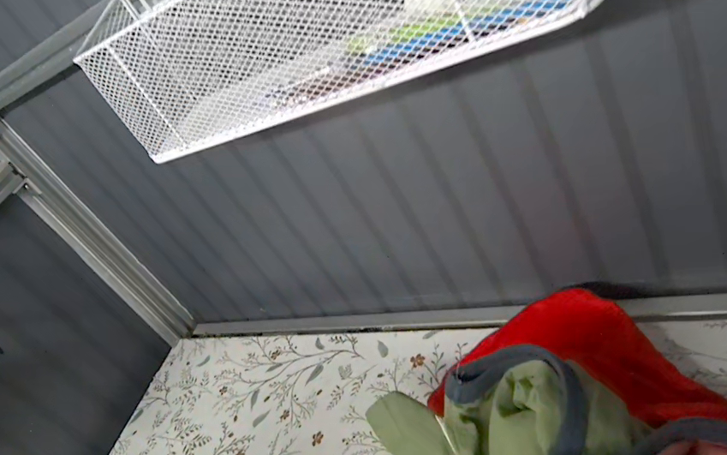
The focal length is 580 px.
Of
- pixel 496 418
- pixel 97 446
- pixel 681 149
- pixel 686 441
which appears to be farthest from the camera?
pixel 97 446

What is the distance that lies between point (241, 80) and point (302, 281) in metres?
0.369

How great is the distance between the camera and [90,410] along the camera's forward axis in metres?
0.883

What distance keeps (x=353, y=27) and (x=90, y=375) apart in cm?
71.4

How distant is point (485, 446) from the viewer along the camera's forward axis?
1.462 ft

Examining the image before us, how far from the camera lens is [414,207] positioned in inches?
25.09

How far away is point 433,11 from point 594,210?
274 mm

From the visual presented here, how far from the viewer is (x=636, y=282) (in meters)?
0.601

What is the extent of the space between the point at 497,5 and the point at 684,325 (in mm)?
367

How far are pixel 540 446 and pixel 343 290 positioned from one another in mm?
427

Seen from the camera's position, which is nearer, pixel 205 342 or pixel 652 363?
pixel 652 363

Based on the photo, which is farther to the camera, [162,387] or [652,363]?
[162,387]

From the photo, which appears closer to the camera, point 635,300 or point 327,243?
point 635,300

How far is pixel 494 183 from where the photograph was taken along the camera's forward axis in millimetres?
574

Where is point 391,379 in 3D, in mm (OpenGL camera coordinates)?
(30, -167, -677)

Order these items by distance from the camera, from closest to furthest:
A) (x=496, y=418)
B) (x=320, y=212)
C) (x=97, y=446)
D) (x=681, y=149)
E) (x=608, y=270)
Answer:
(x=496, y=418)
(x=681, y=149)
(x=608, y=270)
(x=320, y=212)
(x=97, y=446)

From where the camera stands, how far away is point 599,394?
0.416 meters

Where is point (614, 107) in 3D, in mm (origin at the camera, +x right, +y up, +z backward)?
(198, 90, -478)

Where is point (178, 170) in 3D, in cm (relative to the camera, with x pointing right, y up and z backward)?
(-24.3, 6.8, -73.8)

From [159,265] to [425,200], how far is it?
0.511m

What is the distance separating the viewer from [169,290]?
3.224 feet

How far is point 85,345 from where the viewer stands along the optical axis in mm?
890

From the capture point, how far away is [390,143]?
1.915ft
